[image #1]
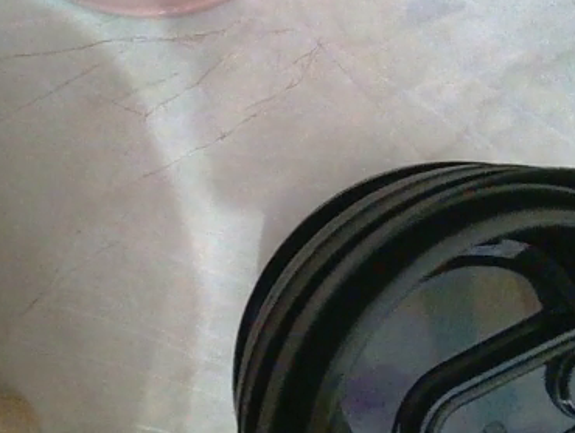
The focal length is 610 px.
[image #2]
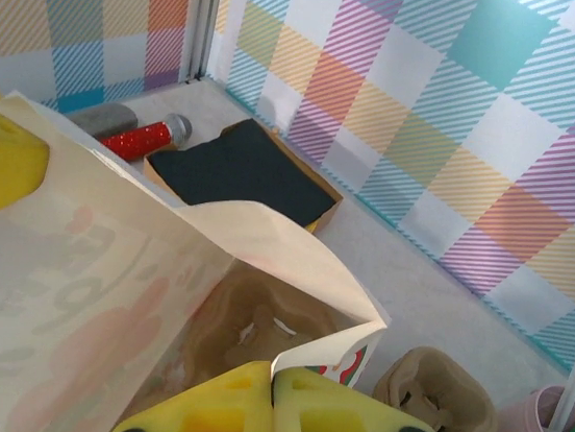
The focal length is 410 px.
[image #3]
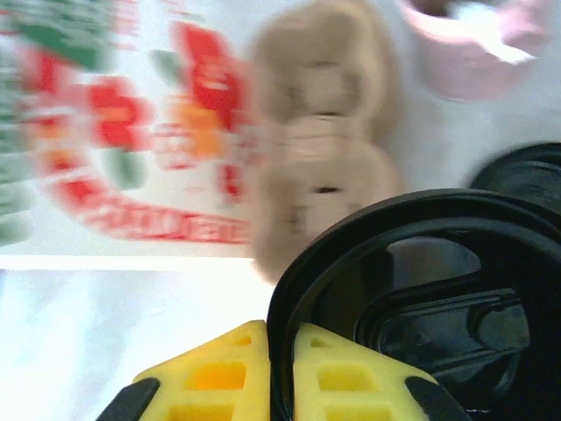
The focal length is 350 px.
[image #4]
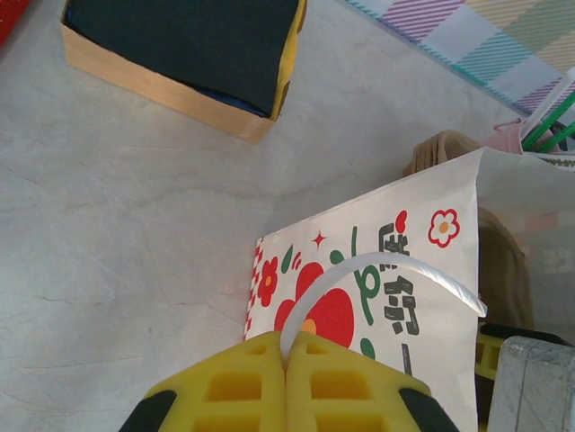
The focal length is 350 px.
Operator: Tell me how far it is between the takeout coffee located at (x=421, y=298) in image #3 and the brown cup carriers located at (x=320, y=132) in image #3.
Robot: Just about 16.4 centimeters.
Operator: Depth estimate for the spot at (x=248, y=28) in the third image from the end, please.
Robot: Looks like 74.3 centimeters.
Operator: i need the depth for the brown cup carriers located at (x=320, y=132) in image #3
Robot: It's about 24.2 centimeters away.
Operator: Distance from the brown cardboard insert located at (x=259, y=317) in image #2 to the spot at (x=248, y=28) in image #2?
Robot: Looks like 60.3 centimeters.
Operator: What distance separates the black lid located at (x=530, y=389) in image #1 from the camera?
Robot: Depth: 12.0 centimeters.
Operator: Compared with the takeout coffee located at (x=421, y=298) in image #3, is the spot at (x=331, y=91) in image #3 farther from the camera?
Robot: yes
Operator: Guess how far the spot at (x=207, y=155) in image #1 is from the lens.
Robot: It's roughly 15.0 centimeters from the lens.
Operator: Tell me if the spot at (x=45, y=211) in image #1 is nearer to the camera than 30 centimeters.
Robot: yes
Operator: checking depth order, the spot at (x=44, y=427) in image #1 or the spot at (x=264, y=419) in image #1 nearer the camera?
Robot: The spot at (x=264, y=419) in image #1 is closer to the camera.
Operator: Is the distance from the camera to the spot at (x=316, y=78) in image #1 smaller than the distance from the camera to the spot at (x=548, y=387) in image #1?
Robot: no
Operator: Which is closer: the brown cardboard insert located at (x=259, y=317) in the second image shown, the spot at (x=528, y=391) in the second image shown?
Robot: The brown cardboard insert located at (x=259, y=317) in the second image shown is the nearer one.
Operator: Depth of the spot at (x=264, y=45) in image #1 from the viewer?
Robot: Close to 14.7 centimeters.
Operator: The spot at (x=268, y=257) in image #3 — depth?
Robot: I'd estimate 25.2 centimeters.
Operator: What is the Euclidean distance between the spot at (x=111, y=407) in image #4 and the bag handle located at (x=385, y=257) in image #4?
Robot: About 29.9 centimeters.
